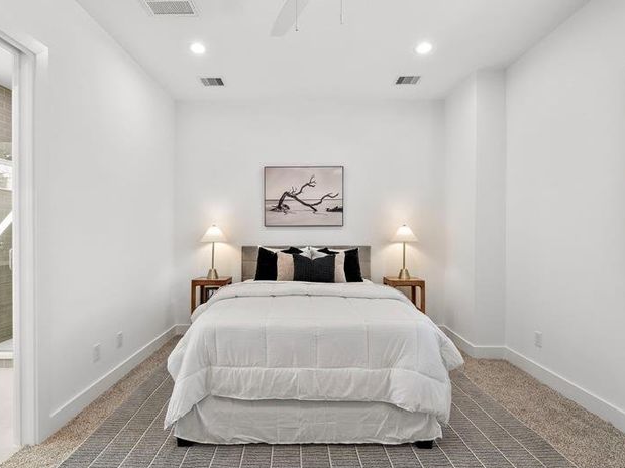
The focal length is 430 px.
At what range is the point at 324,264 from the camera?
4.15 m

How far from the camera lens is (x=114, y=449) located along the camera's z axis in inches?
89.8

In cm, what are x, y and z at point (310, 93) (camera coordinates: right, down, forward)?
(-3, -151, 455)

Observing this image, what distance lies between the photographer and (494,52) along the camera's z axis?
361cm

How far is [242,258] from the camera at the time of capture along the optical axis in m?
4.71

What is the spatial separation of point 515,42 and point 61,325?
3865 mm

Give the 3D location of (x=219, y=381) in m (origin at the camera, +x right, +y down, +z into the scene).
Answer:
(-0.51, 0.81, 2.32)

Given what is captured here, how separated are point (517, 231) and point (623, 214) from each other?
3.91 ft

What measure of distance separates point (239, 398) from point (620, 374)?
2.24 meters

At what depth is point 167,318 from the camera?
179 inches

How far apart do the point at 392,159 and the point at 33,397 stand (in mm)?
3892

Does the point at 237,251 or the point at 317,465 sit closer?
the point at 317,465

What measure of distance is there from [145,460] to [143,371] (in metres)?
1.49

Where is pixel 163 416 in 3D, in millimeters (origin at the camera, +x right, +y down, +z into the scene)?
(-957, 1164, 2715)

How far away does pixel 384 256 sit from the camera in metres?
4.82

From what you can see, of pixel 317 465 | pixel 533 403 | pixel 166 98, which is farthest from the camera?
pixel 166 98

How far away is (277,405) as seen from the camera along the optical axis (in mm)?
2349

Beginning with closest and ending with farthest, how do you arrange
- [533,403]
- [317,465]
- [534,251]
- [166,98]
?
[317,465] < [533,403] < [534,251] < [166,98]

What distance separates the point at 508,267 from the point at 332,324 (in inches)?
87.2

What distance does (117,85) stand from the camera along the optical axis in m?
3.32

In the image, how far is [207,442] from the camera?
2332 millimetres

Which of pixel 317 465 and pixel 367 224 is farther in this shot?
pixel 367 224

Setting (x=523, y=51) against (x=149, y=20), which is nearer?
(x=149, y=20)
